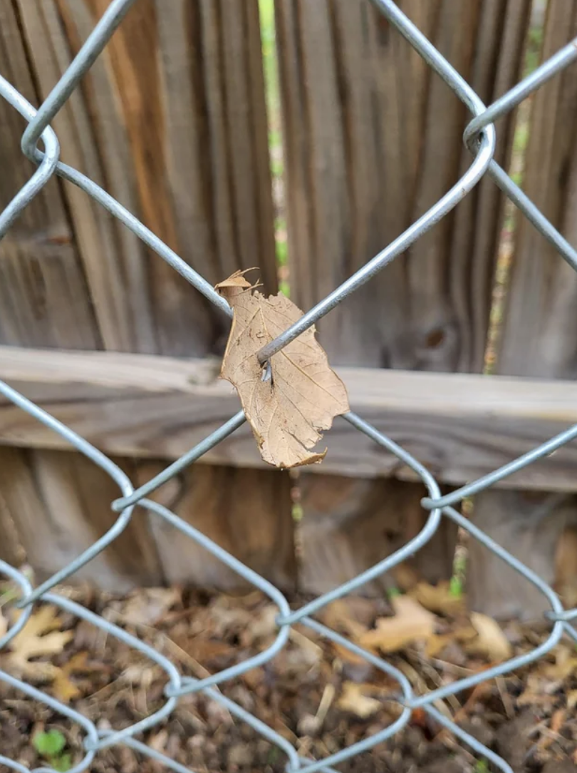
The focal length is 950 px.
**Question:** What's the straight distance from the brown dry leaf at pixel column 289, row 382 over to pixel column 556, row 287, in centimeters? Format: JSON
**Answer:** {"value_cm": 15.4}

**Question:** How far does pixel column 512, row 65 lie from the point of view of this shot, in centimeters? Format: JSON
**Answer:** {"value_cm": 30.6}

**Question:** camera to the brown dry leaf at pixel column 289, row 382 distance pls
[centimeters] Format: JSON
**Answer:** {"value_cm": 23.3}

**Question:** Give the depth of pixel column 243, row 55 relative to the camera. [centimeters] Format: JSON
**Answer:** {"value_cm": 31.6}

